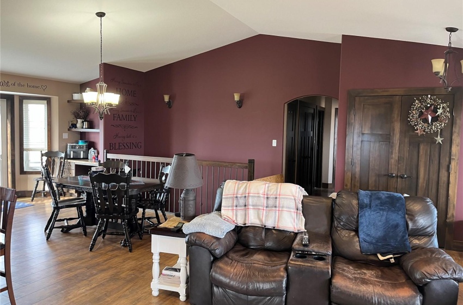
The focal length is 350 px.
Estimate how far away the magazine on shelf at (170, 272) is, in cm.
328.3
